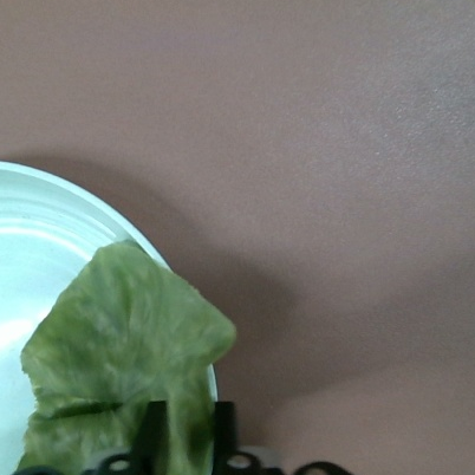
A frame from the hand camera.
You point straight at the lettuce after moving 2 centimeters left and 3 centimeters up.
